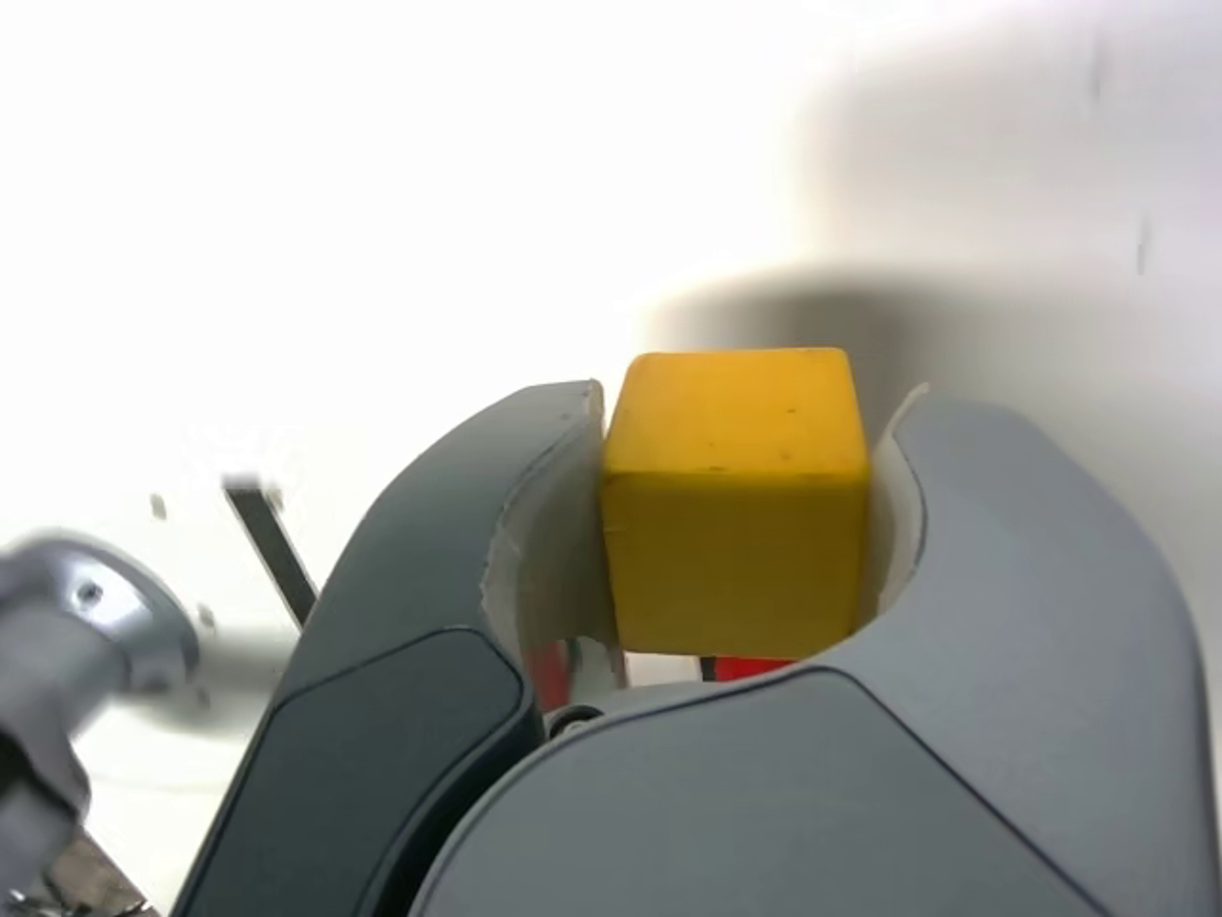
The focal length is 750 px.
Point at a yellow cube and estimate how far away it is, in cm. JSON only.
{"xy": [737, 497], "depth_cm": 10.8}
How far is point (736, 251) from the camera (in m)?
0.220
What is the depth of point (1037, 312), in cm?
21.1
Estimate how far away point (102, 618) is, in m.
0.354
